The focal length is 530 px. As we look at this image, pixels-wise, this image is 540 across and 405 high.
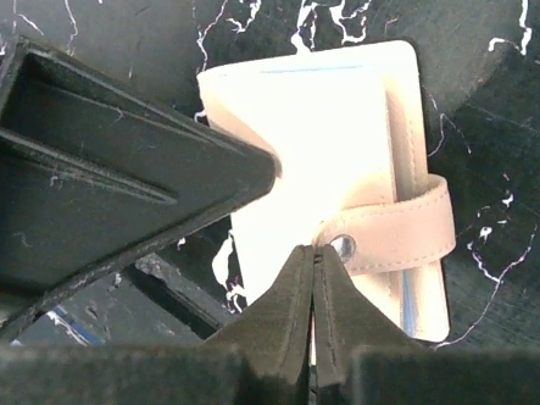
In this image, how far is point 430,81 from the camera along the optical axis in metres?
0.15

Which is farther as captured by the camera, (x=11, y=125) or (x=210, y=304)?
(x=210, y=304)

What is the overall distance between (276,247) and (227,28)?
0.08m

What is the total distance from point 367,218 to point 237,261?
94mm

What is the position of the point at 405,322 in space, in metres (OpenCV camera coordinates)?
(0.047, 0.041, 0.179)

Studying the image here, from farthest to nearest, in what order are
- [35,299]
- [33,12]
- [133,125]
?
[33,12] → [133,125] → [35,299]

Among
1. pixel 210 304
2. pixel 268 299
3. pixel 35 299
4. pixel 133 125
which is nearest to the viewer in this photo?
pixel 268 299

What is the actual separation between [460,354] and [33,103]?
0.14 meters

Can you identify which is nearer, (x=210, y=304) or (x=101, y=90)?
(x=101, y=90)

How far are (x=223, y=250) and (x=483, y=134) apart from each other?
0.12 metres

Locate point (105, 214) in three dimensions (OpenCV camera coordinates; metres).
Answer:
(-0.044, 0.003, 0.146)

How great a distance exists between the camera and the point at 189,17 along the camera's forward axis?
7.63 inches

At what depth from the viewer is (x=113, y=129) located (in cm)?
15.1

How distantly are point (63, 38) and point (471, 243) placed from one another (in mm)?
189

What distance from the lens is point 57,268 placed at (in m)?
0.14

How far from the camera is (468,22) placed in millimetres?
141

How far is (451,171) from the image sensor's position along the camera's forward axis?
16.0cm

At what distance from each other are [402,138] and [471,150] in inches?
0.82

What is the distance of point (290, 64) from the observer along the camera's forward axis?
0.556ft

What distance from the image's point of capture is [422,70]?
153mm

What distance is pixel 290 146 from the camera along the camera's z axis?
169 millimetres

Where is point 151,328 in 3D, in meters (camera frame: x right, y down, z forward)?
(-0.062, 0.067, 0.291)
